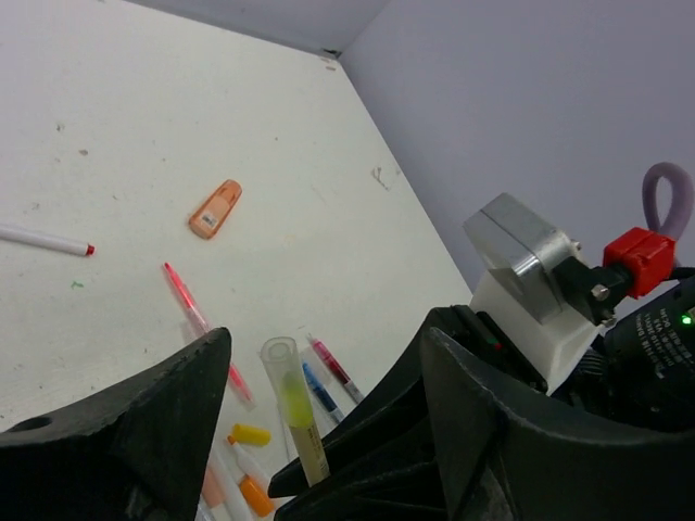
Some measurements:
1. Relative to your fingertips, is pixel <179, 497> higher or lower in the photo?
lower
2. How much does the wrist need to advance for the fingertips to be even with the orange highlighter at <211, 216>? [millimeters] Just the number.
226
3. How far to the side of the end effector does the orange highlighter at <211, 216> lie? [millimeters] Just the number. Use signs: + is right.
-128
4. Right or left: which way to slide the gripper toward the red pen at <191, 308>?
left
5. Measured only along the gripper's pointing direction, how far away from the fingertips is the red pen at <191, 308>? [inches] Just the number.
5.2
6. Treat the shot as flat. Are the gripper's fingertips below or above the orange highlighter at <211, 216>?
below
